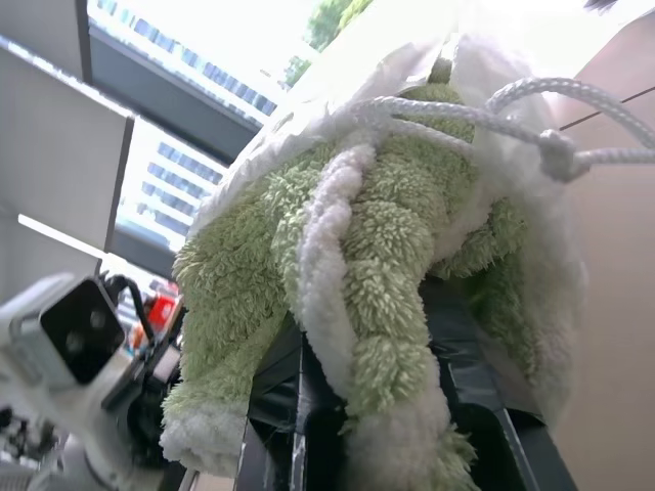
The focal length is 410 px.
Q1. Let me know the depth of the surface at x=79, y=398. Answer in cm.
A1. around 18cm

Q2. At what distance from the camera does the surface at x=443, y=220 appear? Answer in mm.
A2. around 70mm

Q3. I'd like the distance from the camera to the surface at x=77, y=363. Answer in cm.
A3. around 17cm

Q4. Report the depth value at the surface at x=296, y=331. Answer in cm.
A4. around 7cm

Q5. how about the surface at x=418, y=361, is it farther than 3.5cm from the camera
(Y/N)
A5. Y

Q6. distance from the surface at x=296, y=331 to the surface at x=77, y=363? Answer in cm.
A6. around 15cm

